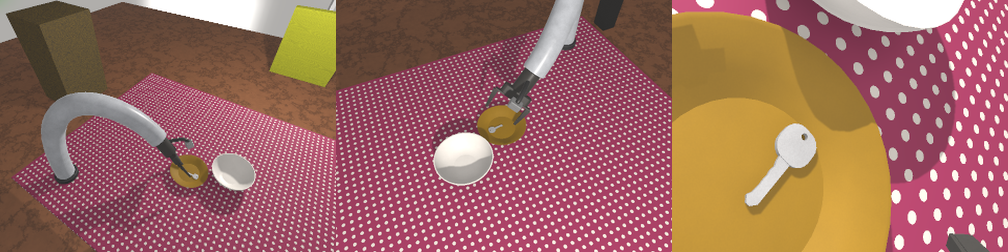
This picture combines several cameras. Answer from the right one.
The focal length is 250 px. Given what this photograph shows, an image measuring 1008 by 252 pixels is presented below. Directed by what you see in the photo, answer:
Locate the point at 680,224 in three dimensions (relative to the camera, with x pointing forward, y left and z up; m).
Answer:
(0.095, 0.066, -0.041)

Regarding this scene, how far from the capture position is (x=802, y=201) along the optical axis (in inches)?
5.17

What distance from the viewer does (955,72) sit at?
26.0 cm

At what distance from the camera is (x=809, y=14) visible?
0.162 m

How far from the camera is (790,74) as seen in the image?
130 mm

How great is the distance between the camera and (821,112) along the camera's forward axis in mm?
142

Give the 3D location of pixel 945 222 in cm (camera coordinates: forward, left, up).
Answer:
(20.9, -8.0, -7.5)

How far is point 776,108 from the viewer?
13.1cm

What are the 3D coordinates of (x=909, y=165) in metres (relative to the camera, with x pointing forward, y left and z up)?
(0.196, -0.051, -0.029)

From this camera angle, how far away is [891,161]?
0.605 feet

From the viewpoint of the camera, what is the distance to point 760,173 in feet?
0.394

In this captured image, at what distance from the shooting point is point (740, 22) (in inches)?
4.31
